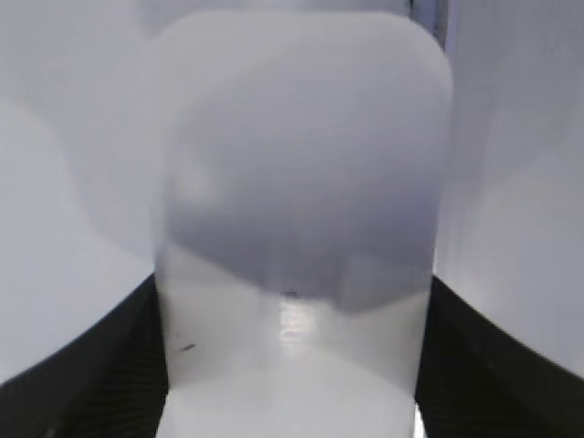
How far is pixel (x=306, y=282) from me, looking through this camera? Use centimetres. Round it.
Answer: about 10 centimetres
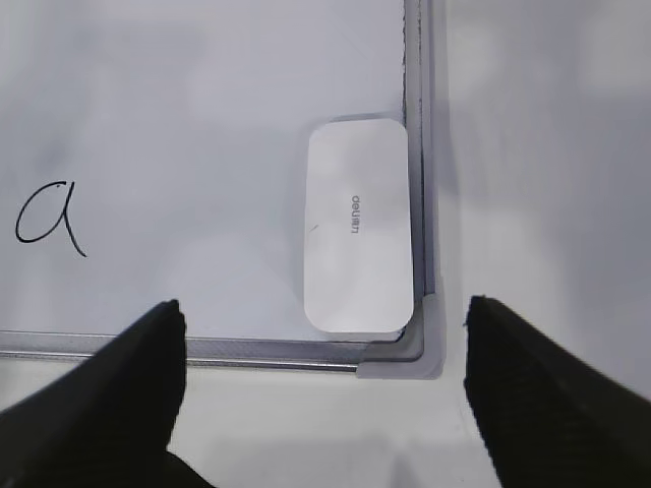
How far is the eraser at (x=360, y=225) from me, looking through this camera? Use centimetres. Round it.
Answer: about 32 centimetres
